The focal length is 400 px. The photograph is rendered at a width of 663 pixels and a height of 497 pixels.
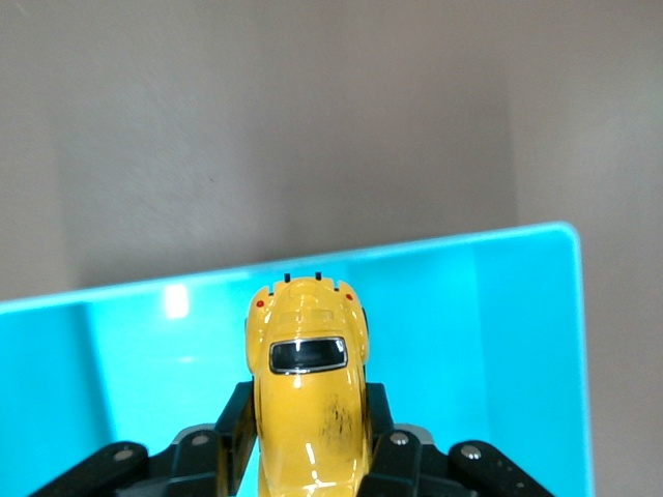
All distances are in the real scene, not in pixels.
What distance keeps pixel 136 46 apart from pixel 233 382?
24.4cm

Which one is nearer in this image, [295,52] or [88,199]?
[88,199]

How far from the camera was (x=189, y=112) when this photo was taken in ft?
0.91

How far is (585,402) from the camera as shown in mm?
237

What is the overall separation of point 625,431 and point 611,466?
0.116ft

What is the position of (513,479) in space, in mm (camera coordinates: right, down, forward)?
(43, 55, 96)

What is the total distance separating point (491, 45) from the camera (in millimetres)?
317

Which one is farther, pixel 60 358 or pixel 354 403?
pixel 60 358

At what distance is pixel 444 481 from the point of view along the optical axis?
10.4cm

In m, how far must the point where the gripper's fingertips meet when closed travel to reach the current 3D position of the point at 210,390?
0.16

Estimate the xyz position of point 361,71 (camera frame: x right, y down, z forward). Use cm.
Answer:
(2.0, -13.5, 29.8)

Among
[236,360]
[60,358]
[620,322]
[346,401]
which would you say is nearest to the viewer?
[346,401]

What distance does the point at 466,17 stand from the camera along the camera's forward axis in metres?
0.31

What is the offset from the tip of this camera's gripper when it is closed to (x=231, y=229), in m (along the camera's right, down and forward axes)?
(-0.064, -0.079, 0.123)

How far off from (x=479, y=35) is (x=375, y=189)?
14.9cm

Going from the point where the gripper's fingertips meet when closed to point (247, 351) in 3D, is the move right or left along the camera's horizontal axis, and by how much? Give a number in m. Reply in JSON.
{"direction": "left", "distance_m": 0.023}

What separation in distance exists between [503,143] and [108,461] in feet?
1.08

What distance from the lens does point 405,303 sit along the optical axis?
31.8 centimetres

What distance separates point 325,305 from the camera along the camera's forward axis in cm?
14.9

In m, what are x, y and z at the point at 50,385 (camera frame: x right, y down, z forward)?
(-0.169, 0.079, 0.236)

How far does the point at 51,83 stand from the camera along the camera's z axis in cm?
25.8

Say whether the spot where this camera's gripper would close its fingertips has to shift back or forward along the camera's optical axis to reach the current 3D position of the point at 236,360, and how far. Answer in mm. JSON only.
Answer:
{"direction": "forward", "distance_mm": 132}

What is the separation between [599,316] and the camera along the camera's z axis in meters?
0.36

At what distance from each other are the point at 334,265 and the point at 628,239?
27.2cm

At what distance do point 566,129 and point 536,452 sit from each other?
0.26 m

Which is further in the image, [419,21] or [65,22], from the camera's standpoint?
[419,21]

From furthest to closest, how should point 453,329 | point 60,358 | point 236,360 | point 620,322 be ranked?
point 620,322
point 453,329
point 236,360
point 60,358
